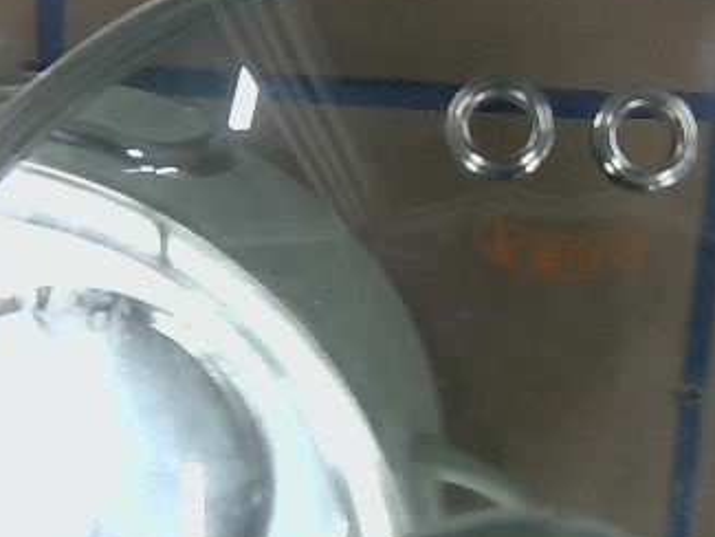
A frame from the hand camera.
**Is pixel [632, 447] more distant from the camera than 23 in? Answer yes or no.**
No.

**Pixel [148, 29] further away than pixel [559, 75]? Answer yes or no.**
No.

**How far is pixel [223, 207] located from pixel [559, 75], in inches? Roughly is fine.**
6

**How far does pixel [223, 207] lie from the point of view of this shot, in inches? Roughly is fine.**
10

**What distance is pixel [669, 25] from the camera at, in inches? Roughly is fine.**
14

